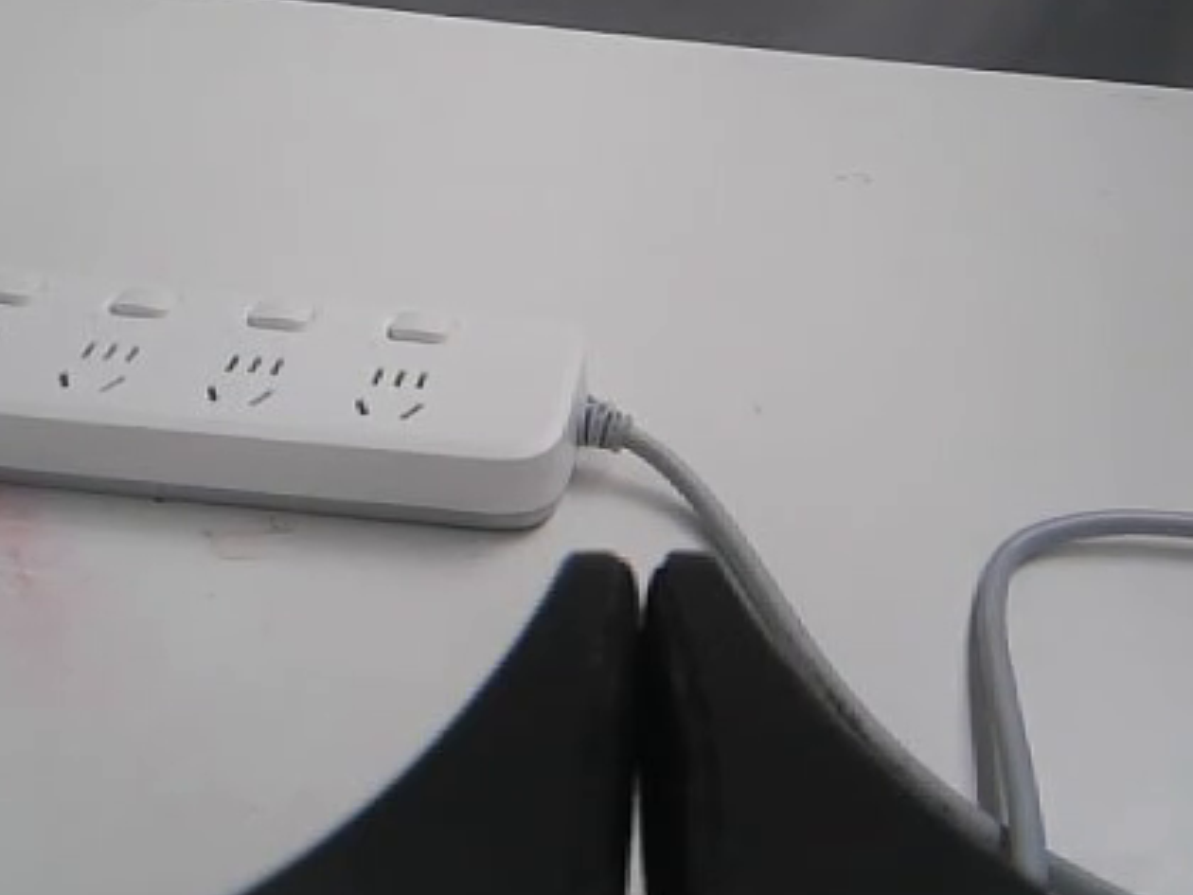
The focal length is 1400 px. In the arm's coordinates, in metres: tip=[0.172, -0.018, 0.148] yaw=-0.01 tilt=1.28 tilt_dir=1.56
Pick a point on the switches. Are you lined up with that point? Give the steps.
Switches: at (134, 308)
Going straight down, the gripper lands: below the picture
Gap right in the picture ~ -0.145 m
Gap up in the picture ~ 0.270 m
Picture right, in the arm's axes = (cos(yaw), sin(yaw)) = (cos(-0.01), sin(-0.01)) = (1.000, -0.010)
Picture up, in the arm's axes = (-sin(yaw), cos(yaw)) = (0.010, 1.000)
Move = gap right * picture right + gap up * picture up = -0.145 * (1.000, -0.010) + 0.270 * (0.010, 1.000) = (-0.142, 0.271) m
New position = tip + move = (0.172, -0.018) + (-0.142, 0.271) = (0.030, 0.253) m
Length of the move = sqrt((-0.142)**2 + 0.271**2) = 0.306 m
Lined up (within 0.02 m)? 0.306 >= 0.02, so no
